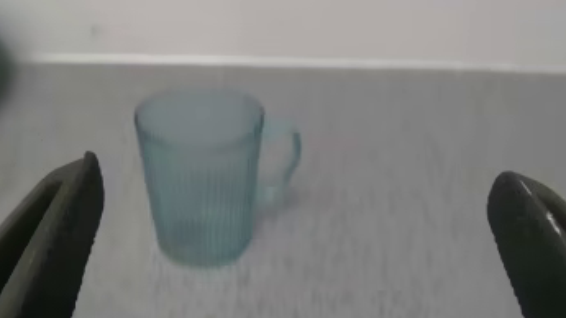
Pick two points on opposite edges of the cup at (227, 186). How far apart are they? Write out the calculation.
Actual size ≈ 12.1 cm
Edges: (210, 90), (239, 255)
Size in the image = √((239 − 210)² + (255 − 90)²) = 168 px
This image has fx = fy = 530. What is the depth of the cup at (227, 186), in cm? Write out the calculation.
Distance from the camera = focal length × actual size / size in the image = 530 × 12.1 / 168 = 38.2 cm
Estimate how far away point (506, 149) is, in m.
0.53
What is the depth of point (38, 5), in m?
0.63
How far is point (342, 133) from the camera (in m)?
0.54
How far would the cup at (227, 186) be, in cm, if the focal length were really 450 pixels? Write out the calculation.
Distance from the camera = focal length × actual size / size in the image = 450 × 12.1 / 168 = 32.4 cm
